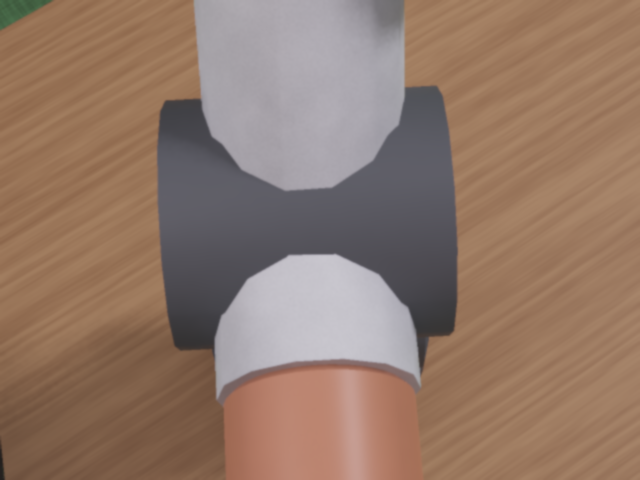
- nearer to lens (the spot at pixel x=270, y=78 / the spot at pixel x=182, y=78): the spot at pixel x=270, y=78
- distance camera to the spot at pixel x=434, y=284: 0.48 m
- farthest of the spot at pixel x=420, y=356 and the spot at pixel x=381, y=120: the spot at pixel x=420, y=356
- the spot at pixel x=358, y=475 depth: 0.44 m
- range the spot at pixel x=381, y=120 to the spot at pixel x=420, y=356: 0.23 m
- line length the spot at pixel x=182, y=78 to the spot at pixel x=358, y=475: 0.47 m
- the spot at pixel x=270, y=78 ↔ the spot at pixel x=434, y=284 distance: 0.09 m
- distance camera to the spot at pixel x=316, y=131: 0.46 m
